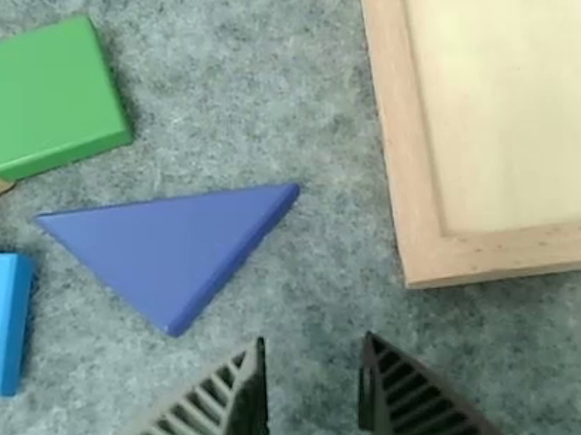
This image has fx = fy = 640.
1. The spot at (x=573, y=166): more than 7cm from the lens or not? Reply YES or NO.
YES
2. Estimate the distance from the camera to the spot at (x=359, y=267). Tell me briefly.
The spot at (x=359, y=267) sits about 15.8cm away.
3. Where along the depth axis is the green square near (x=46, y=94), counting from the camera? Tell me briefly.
The green square near (x=46, y=94) sits about 17.6cm away.
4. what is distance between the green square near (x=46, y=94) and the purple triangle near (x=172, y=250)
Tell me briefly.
Estimated: 5.6cm.
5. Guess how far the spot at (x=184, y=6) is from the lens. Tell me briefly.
Somewhere near 19.1cm.
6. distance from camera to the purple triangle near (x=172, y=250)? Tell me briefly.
It's 15.7cm away.
